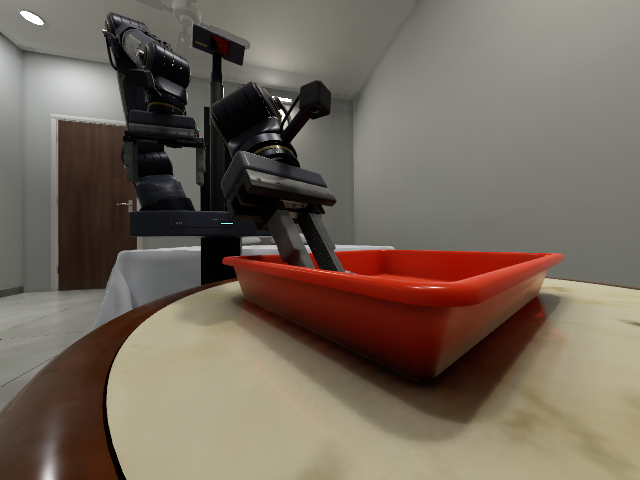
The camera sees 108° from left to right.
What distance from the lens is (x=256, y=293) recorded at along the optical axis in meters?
0.23

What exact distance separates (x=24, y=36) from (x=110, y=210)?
192.7 centimetres

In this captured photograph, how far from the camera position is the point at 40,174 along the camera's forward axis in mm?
2675

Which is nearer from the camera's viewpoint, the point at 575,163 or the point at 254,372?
the point at 254,372

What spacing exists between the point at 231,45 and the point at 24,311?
264.1 cm

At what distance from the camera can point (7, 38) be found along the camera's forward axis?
8.165 feet

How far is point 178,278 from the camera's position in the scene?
3.838 feet

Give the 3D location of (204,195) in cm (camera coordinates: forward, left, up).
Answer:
(100.1, 49.5, 19.1)

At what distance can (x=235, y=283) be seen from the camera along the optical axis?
368 millimetres

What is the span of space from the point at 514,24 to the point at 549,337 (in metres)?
2.04

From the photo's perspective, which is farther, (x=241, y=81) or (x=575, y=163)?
(x=241, y=81)

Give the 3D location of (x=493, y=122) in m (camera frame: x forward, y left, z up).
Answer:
(1.487, -1.105, 0.749)

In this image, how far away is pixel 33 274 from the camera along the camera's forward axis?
104.31 inches

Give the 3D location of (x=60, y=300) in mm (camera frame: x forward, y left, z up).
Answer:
(2250, 2501, -583)

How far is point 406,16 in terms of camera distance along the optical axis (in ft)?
7.54

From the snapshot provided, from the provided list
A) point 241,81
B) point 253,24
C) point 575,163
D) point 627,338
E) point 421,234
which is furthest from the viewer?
point 241,81

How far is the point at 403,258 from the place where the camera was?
415mm

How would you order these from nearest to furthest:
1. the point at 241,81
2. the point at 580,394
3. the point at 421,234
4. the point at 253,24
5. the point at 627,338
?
the point at 580,394 → the point at 627,338 → the point at 421,234 → the point at 253,24 → the point at 241,81

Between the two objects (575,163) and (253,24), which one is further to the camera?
(253,24)

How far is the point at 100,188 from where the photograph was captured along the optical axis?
282.0 cm

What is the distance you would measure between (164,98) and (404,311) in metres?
0.57

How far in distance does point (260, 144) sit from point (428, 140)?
7.279ft

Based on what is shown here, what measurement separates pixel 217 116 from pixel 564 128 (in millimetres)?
1630
